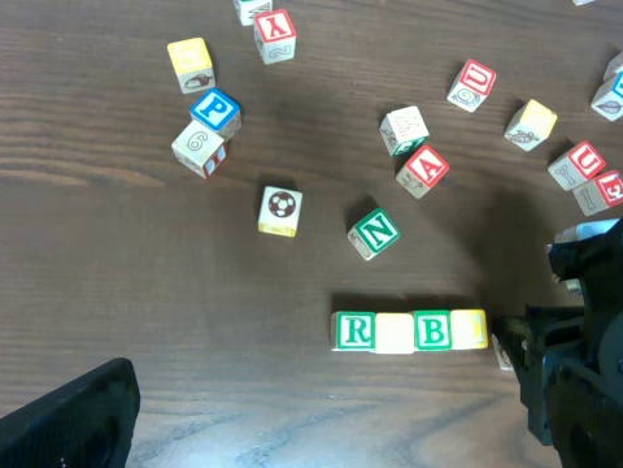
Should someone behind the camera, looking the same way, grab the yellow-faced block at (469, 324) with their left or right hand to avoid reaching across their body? right
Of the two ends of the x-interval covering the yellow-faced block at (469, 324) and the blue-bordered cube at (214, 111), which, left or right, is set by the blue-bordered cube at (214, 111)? left
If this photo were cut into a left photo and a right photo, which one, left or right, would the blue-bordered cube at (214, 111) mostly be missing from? right
